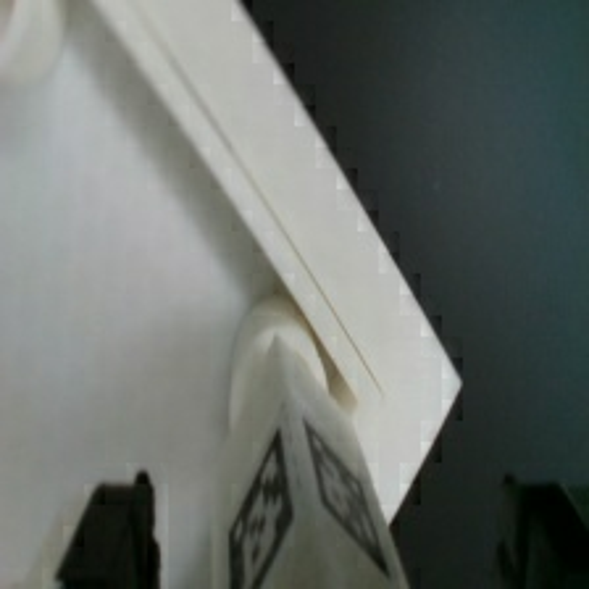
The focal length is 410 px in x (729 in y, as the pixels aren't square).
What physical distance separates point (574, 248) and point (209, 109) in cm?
15.5

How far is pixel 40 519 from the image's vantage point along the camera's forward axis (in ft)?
0.501

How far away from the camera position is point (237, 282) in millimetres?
153

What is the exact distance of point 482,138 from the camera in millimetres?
166

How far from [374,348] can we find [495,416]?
0.075 m

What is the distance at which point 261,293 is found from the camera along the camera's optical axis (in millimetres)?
155

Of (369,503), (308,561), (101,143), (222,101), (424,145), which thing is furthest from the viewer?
(424,145)

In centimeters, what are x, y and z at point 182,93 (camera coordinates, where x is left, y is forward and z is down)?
(3.3, 11.9, -3.2)

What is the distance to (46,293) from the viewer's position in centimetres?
14.5

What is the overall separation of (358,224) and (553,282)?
0.100m

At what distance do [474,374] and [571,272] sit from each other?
4.9 cm

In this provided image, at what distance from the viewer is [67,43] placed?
5.40 inches

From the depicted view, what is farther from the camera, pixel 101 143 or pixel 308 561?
pixel 101 143

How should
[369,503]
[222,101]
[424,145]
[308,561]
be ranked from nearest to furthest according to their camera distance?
1. [308,561]
2. [369,503]
3. [222,101]
4. [424,145]

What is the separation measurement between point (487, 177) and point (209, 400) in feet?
0.396

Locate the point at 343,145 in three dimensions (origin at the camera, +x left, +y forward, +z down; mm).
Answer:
(-17, 158, -31)

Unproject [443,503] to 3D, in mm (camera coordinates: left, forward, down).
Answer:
(-62, 179, 52)

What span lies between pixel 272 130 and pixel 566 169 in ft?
0.421

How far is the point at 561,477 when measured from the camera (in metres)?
0.187

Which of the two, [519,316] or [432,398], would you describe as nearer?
[432,398]

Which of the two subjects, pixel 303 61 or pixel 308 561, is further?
pixel 303 61

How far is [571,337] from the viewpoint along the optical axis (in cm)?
18.0

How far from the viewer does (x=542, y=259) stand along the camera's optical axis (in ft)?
0.573
